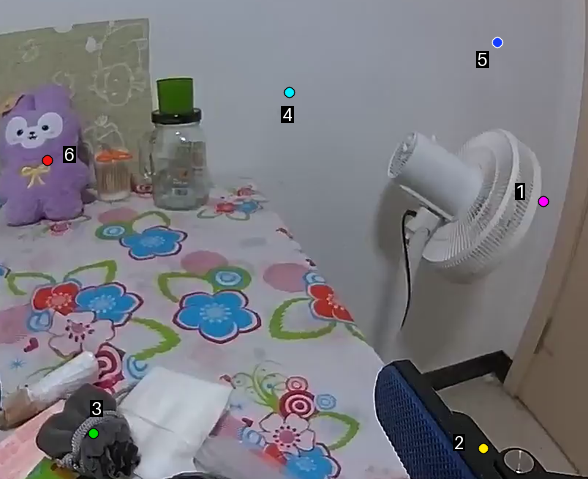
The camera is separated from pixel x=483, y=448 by 77 mm.
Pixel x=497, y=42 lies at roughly 892 mm from the camera.
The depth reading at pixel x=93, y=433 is 223 mm.
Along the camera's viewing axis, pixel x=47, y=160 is 575 mm out.
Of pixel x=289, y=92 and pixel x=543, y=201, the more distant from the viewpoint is pixel x=543, y=201.
